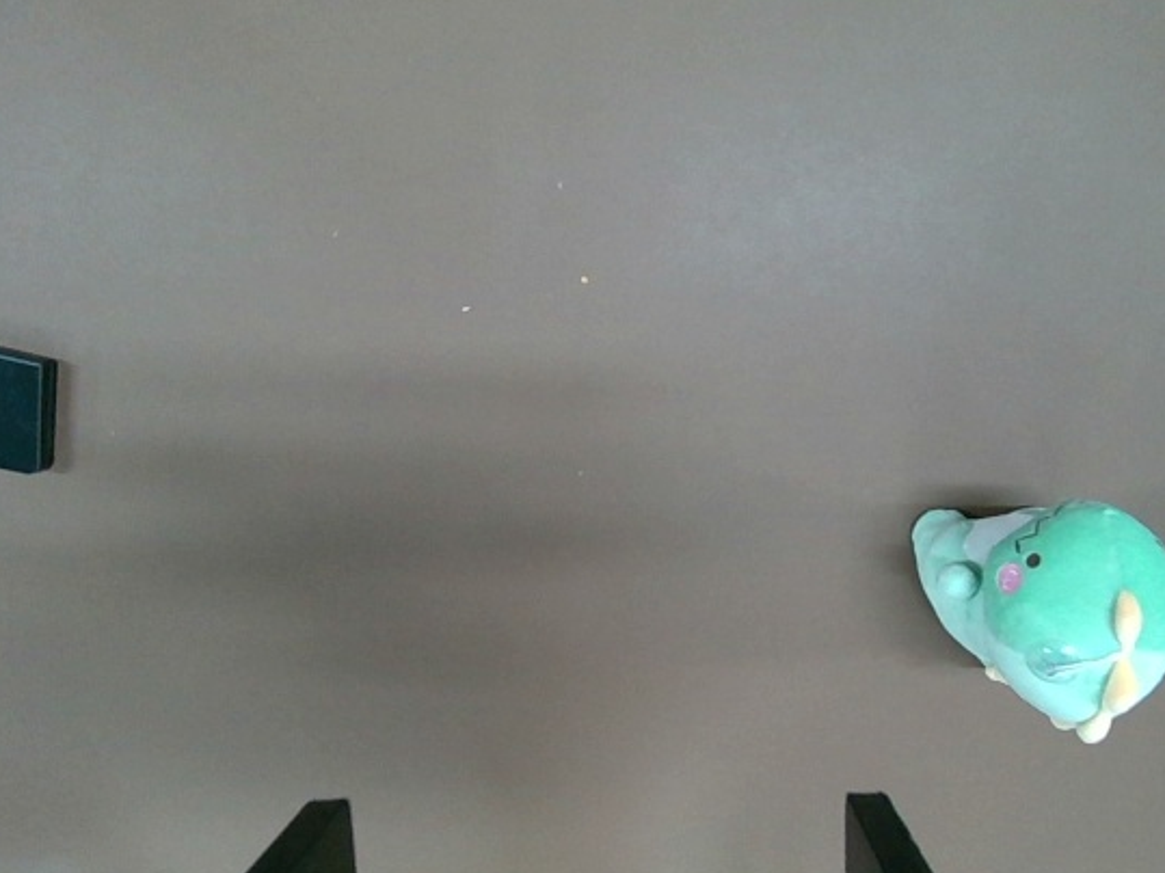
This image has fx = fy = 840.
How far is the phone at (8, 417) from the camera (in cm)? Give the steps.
True span ~ 8.5 cm
Edges: (8, 348), (8, 469)
Span in the image = 469 - 348 = 121 px
Distance from the camera = focal length * true span / span in the image = 840 * 8.5 / 121 = 59.0 cm
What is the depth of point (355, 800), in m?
0.675
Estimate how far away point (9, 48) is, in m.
0.530
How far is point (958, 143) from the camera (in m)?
0.536
